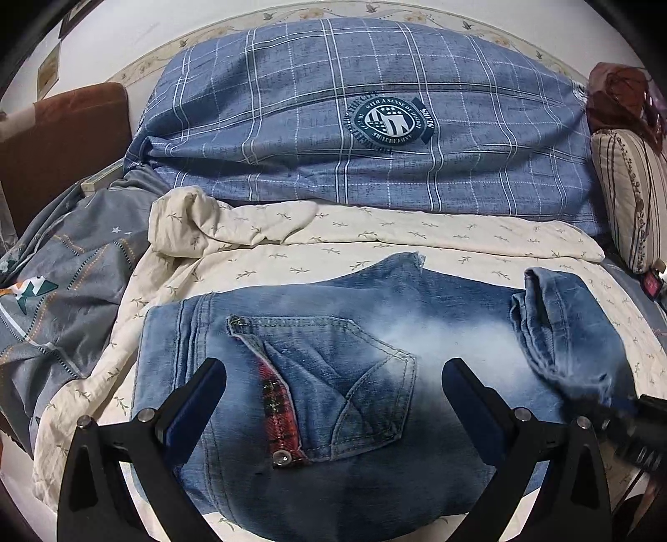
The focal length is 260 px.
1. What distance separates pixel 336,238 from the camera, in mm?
354 millimeters
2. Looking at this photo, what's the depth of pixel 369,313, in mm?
216 millimeters
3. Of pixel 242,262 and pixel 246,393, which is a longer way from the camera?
pixel 242,262
